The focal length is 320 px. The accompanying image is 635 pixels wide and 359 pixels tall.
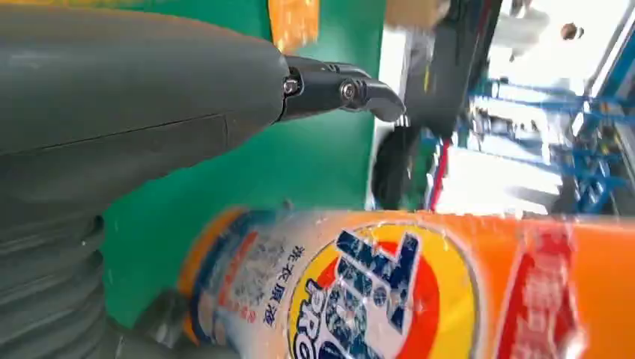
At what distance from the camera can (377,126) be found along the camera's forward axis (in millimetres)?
909

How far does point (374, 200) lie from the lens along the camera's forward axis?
42.78 inches

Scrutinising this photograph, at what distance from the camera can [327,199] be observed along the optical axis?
0.743 metres

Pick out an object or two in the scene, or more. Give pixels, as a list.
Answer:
- held bottle (390, 292)
